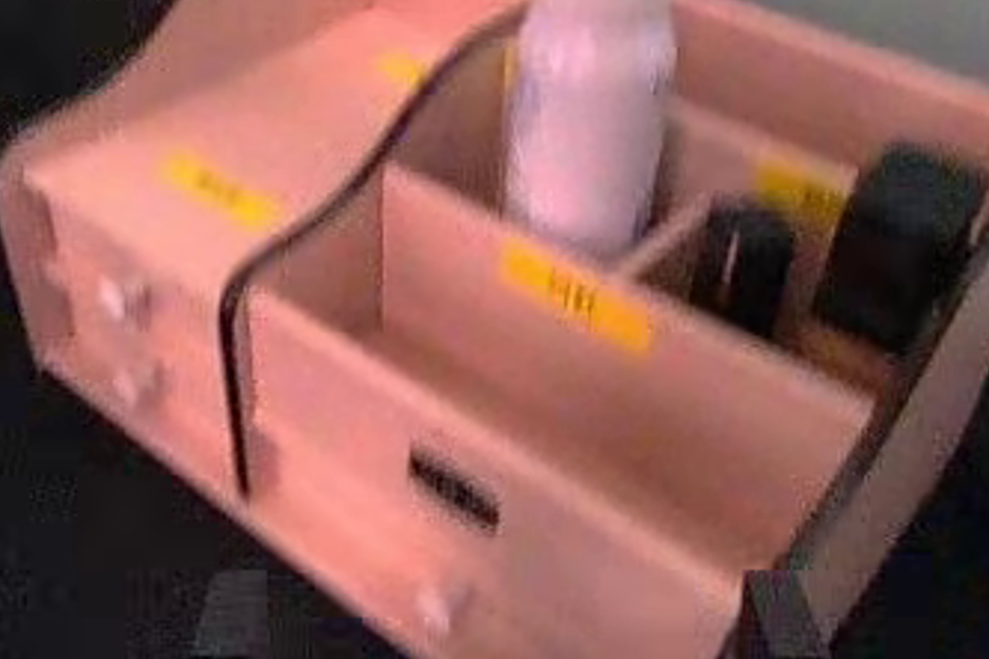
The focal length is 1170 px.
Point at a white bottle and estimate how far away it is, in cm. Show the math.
Position in the image: (598, 37)
Edge pixels: (518, 60), (669, 77)
Span in the image = sqrt((669 - 518)^2 + (77 - 60)^2) = 152 px
Actual span: about 4.1 cm
Distance = focal length * actual span / span in the image = 1170 * 4.1 / 152 = 31.6 cm
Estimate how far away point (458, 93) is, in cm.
37.3
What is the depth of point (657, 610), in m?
0.269
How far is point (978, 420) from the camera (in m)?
0.424
